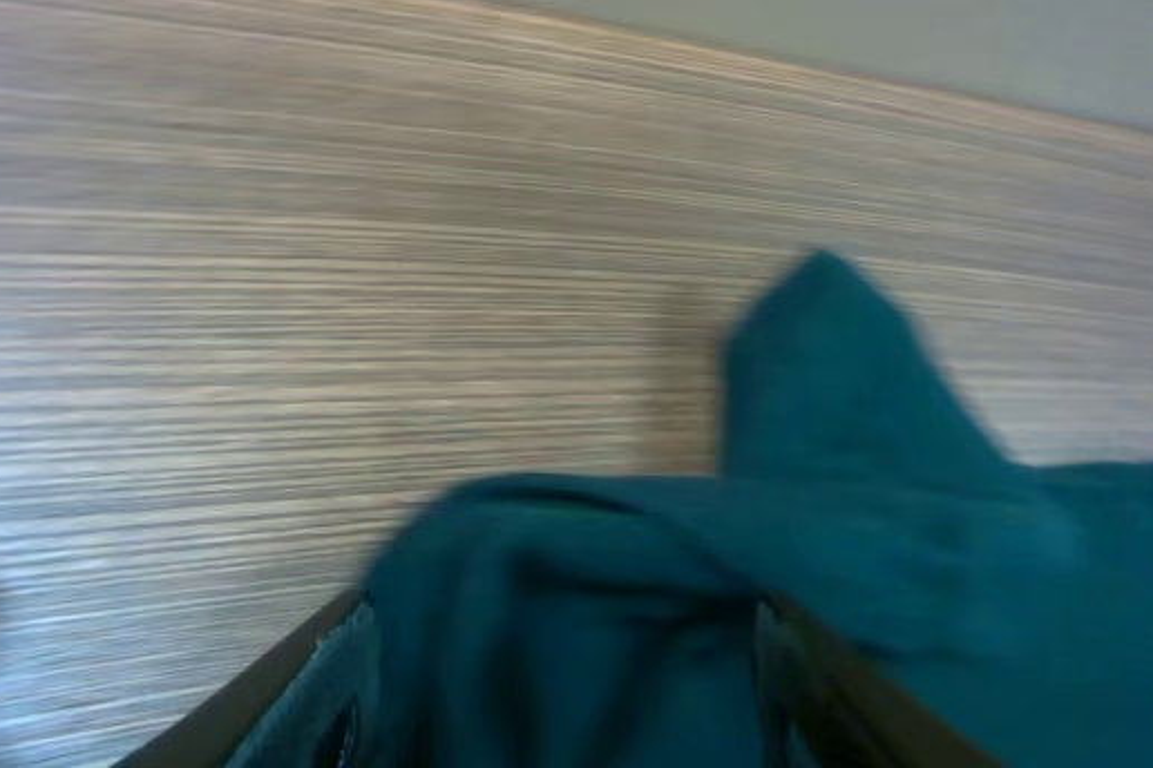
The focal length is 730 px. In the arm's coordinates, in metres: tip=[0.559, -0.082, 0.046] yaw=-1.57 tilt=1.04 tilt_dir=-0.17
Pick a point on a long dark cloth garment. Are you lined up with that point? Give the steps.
Long dark cloth garment: pixel (1055, 592)
Spot straight below the gripper: (484, 688)
Error right in the picture ~ 0.154 m
Error up in the picture ~ 0.031 m
Picture right, in the arm's axes = (cos(yaw), sin(yaw)) = (cos(-1.57), sin(-1.57)) = (0.001, -1.000)
Picture up, in the arm's axes = (-sin(yaw), cos(yaw)) = (1.000, 0.001)
Move = error right * picture right + error up * picture up = 0.154 * (0.001, -1.000) + 0.031 * (1.000, 0.001) = (0.031, -0.154) m
Goal = tip + move = (0.559, -0.082) + (0.031, -0.154) = (0.590, -0.236) m
Length of the move = sqrt(0.031**2 + (-0.154)**2) = 0.157 m
Lined up (within 0.02 m)? 0.157 >= 0.02, so no
